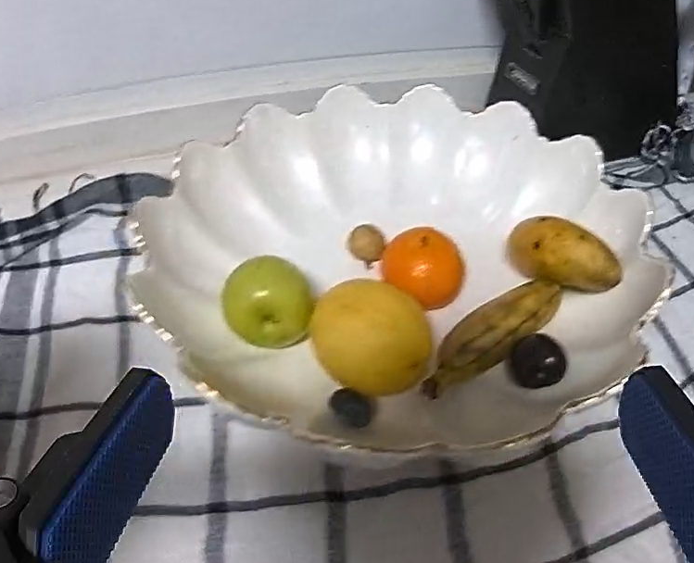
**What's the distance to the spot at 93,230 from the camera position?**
38 centimetres.

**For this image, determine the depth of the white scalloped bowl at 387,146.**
39 centimetres.

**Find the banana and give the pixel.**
494,336

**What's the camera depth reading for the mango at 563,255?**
28 centimetres.

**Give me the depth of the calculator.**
No calculator in this image.

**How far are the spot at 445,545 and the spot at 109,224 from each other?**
30 centimetres.

